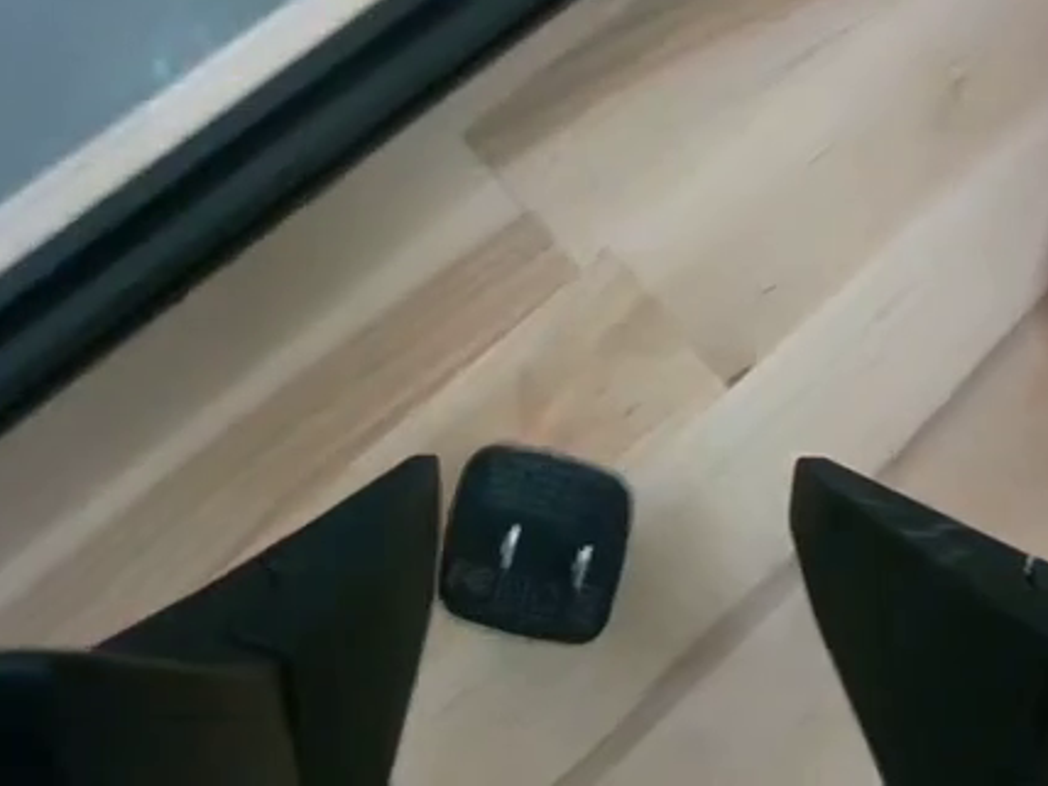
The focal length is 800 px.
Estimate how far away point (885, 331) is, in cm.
19.1
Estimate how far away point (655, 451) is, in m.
0.182
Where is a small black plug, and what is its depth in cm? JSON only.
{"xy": [535, 544], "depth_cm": 13.7}
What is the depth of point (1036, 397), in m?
0.193
